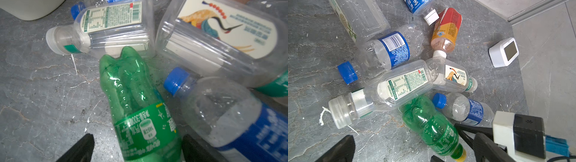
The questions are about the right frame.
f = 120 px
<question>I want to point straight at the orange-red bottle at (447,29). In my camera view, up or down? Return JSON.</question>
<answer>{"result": "up"}</answer>
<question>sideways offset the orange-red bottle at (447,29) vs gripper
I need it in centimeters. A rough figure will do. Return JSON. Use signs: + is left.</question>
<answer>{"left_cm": -8}</answer>
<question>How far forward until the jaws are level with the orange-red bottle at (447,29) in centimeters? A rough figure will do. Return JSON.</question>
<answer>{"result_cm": 23}</answer>
